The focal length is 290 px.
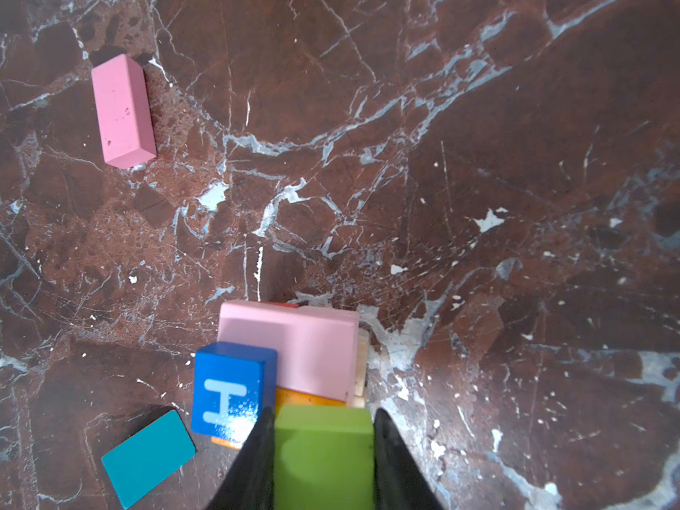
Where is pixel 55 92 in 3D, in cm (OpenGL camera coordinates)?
(-21.4, 11.5, -20.2)

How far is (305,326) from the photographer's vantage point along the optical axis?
118 mm

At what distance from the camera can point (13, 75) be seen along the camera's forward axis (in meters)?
0.211

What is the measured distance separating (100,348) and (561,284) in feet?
0.910

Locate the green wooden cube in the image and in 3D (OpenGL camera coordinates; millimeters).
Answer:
(323, 455), at (-5, -53, -81)

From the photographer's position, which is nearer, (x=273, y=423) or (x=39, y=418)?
(x=273, y=423)

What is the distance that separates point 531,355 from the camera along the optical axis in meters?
0.144

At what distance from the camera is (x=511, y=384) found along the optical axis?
145mm

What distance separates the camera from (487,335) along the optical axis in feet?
0.485

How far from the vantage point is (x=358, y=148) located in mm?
162

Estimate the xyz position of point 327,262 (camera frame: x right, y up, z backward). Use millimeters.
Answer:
(-8, -4, -163)

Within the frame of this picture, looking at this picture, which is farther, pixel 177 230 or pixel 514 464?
pixel 177 230

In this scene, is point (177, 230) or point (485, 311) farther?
point (177, 230)

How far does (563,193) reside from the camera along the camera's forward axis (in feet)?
0.475

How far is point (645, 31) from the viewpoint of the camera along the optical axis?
142mm

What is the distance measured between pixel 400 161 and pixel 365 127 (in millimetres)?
27

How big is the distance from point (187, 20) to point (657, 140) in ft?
0.869

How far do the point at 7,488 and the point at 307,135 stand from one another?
328 mm

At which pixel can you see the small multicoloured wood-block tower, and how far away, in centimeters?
[310, 349], 11.7 centimeters
